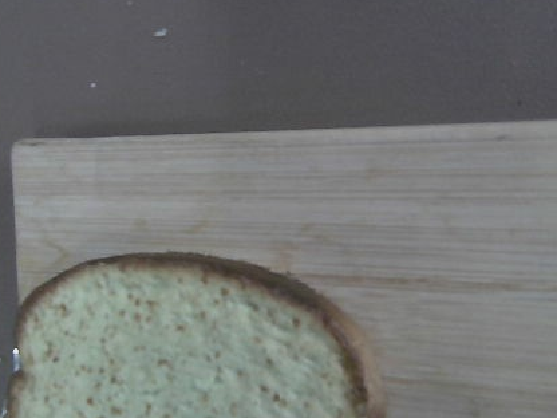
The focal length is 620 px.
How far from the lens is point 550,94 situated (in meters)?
0.160

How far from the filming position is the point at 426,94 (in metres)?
0.170

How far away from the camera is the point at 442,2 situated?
169 millimetres

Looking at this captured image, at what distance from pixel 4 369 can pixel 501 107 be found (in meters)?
0.188

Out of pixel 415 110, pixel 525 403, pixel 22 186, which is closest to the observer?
pixel 525 403

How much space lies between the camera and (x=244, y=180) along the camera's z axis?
17.0cm

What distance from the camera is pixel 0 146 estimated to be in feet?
0.715

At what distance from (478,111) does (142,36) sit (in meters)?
0.105

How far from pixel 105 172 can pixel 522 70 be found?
0.391ft

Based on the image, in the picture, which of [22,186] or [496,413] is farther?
[22,186]

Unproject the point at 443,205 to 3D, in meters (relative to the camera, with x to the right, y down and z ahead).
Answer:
(0.041, -0.001, 0.153)

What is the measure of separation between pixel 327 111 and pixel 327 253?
1.70 inches

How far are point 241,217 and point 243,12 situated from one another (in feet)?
0.207

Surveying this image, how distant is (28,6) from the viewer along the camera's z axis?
0.212m

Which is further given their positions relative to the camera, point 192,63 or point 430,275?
point 192,63

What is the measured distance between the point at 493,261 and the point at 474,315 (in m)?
0.014

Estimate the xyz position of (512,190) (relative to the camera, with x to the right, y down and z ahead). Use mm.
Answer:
(56, -4, 148)

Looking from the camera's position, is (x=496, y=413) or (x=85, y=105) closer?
(x=496, y=413)

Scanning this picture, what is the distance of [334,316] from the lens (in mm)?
148

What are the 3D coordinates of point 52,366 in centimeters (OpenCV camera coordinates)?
(-6.3, 4.4, 17.1)

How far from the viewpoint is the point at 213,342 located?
15.3cm

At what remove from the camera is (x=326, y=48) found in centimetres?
17.9

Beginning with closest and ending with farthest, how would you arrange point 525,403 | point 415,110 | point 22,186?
point 525,403, point 415,110, point 22,186
